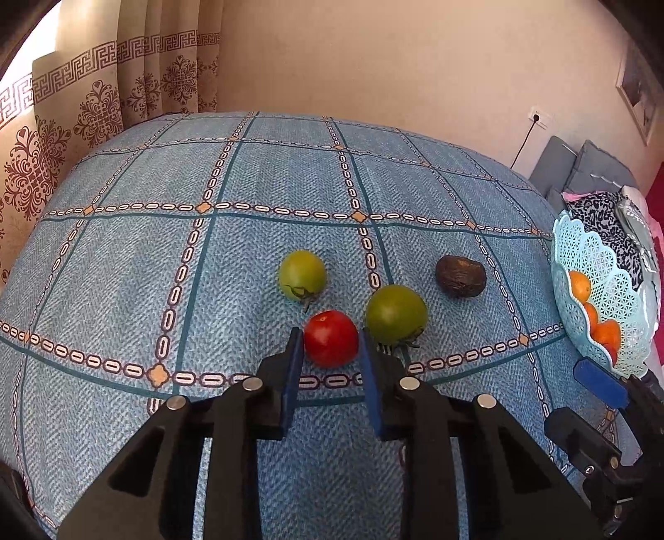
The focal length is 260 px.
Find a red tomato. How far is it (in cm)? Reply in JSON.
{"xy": [330, 334], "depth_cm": 12.0}
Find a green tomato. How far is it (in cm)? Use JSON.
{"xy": [397, 315], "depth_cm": 12.7}
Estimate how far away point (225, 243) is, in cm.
16.3
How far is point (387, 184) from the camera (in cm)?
24.8
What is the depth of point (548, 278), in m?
0.214
